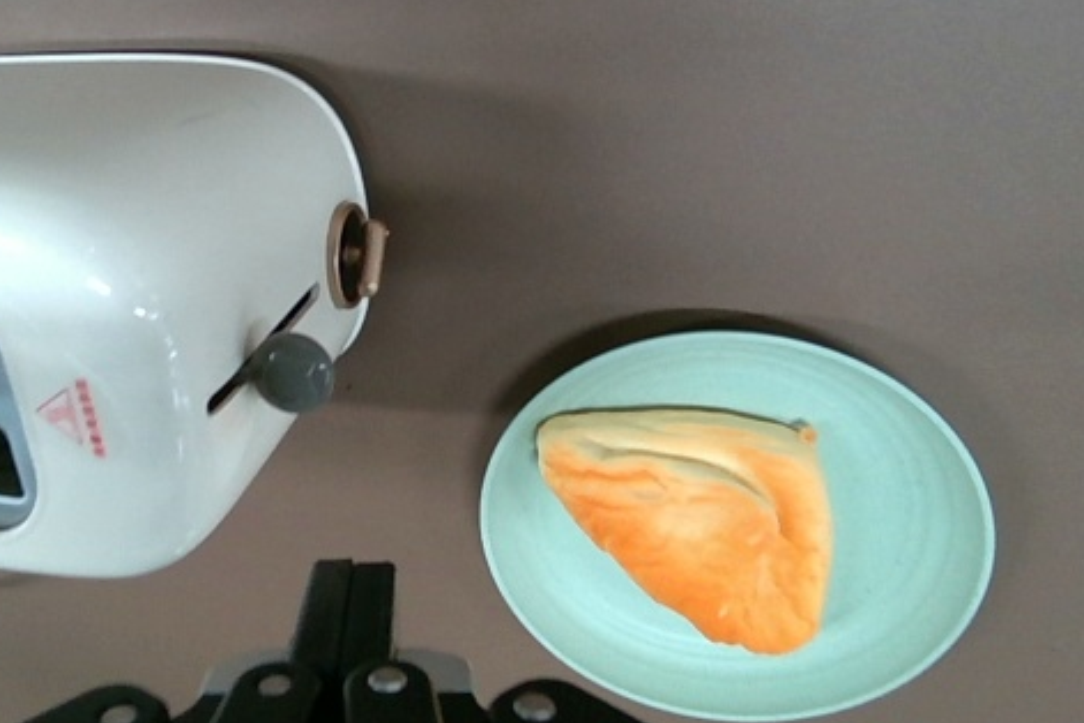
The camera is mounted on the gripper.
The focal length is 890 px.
Q1. Jaw opening for the orange bread wedge near x=707, y=500?
A1. roughly 96 mm

Q2. What's the minimum gripper opening that fits around the pale green plate?
A2. roughly 200 mm

Q3. distance from the orange bread wedge near x=707, y=500 to the pale green plate near x=910, y=507?
A3. roughly 91 mm

Q4. I want to know how far the orange bread wedge near x=707, y=500 is from the camera.
A4. roughly 333 mm

